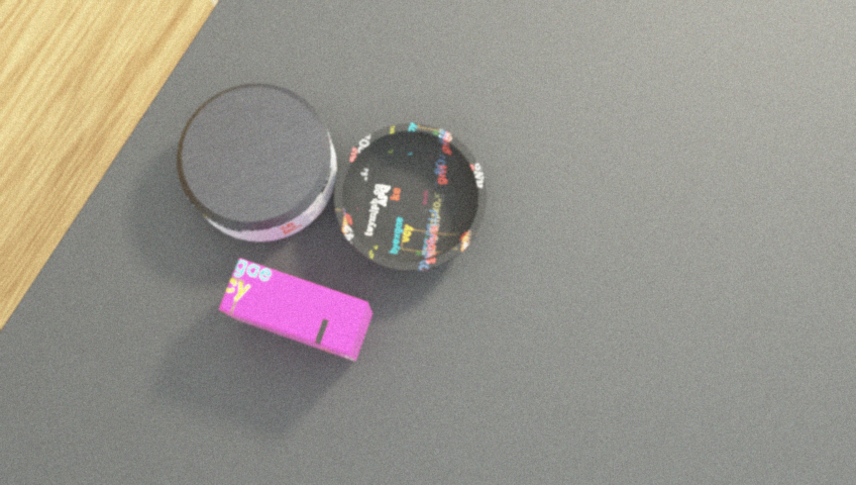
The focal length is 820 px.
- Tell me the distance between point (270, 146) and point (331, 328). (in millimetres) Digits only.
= 108
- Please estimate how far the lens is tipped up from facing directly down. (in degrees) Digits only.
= 13
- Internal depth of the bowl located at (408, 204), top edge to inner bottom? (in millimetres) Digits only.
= 21
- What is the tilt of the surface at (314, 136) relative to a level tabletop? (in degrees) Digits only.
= 0
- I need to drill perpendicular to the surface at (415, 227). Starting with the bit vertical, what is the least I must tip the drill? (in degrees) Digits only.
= 0
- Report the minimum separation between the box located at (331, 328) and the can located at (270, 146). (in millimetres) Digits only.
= 18
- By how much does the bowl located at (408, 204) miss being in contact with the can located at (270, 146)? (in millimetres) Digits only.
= 4
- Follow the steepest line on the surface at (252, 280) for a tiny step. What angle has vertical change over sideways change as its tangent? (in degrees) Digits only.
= 0
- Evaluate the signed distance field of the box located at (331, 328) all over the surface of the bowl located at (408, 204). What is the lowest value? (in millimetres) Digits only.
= 23
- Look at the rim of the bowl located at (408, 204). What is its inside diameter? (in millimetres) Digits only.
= 75
